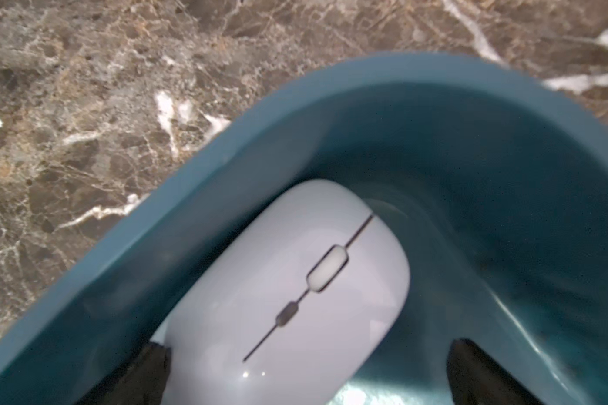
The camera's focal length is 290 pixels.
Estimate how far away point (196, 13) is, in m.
0.129
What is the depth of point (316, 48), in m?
0.123
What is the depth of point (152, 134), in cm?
12.9
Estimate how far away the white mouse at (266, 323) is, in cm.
9.1
